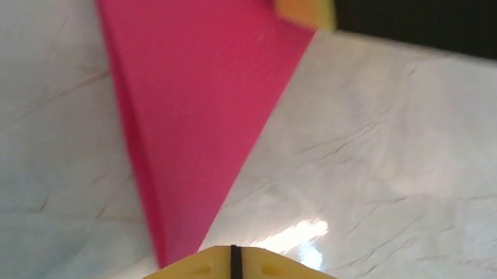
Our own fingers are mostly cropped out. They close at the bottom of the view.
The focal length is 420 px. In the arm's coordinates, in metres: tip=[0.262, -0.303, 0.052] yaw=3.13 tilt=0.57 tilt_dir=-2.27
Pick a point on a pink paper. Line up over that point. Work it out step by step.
Pink paper: at (192, 67)
Going straight down, the gripper lands at: (193, 228)
Offset right in the image ≈ -0.001 m
Offset up in the image ≈ 0.047 m
Image right, in the arm's axes = (cos(yaw), sin(yaw)) = (cos(3.13), sin(3.13)) = (-1.000, 0.012)
Image up, in the arm's axes = (-sin(yaw), cos(yaw)) = (-0.012, -1.000)
Move = offset right × image right + offset up × image up = -0.001 × (-1.000, 0.012) + 0.047 × (-0.012, -1.000) = (0.000, -0.047) m
Goal = tip + move = (0.262, -0.303) + (0.000, -0.047) = (0.262, -0.350) m
Distance to move = √(0.000² + (-0.047)²) = 0.047 m
Lined up before moving (within 0.02 m)? 0.047 ≥ 0.02, so no
